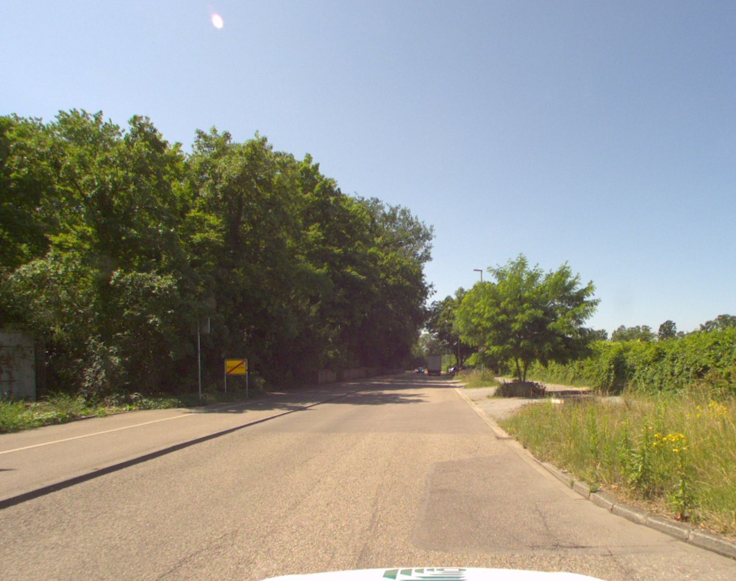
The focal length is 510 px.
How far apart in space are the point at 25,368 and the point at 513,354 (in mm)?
18456

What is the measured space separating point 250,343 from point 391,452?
69.7 ft

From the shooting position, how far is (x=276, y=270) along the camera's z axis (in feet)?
81.2

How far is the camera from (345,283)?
128 feet

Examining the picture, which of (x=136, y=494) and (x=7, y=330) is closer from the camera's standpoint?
(x=136, y=494)

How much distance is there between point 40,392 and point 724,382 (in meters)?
22.2

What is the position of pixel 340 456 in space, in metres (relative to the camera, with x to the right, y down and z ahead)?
(-0.43, 2.76, 8.42)

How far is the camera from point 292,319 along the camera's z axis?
27034mm

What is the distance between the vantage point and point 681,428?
6129 millimetres

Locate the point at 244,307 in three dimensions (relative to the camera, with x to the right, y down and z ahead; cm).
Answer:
(-576, 91, 2552)

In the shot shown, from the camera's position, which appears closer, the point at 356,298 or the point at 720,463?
the point at 720,463

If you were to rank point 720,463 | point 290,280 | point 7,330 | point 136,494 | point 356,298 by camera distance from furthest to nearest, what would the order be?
1. point 356,298
2. point 290,280
3. point 7,330
4. point 136,494
5. point 720,463

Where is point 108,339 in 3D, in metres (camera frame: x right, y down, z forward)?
(-9.61, 1.91, 20.28)

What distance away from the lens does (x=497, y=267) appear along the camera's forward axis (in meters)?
24.0

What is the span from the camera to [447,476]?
6.65 metres

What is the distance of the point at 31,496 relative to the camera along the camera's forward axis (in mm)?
6023

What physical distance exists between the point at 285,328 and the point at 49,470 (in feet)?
67.9

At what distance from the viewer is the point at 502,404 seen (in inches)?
784

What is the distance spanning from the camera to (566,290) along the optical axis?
905 inches

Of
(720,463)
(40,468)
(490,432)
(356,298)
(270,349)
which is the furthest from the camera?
(356,298)

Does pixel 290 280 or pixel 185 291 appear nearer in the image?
pixel 185 291

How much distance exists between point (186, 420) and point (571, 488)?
35.8ft

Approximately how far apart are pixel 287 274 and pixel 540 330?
12.1 meters
